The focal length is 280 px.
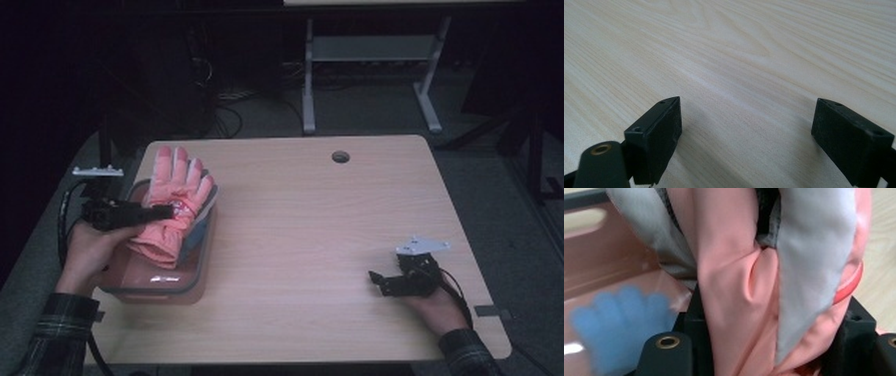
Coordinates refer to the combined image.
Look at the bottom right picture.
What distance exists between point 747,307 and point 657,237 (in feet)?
0.12

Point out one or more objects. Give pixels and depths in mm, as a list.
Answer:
- small blue glove [622, 324]: 246 mm

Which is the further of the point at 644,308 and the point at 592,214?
the point at 592,214

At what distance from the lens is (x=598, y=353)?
23.1cm

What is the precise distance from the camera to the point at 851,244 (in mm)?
67

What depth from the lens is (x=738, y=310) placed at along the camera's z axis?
0.07 meters

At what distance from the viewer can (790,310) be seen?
7.1 cm

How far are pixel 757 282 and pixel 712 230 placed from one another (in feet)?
0.06

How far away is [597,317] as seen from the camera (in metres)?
0.24

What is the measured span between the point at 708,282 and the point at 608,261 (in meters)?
0.21

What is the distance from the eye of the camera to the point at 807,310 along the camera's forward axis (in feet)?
0.23

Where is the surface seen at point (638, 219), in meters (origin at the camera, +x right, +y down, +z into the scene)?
(-0.028, -0.019, 0.087)

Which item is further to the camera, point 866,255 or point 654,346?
point 866,255

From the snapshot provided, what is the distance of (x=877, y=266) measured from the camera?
401mm

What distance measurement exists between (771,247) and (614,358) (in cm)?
20.3

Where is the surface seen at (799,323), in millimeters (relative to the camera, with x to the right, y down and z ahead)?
(18, 10, 71)

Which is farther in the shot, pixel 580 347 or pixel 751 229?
pixel 580 347

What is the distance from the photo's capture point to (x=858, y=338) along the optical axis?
77mm
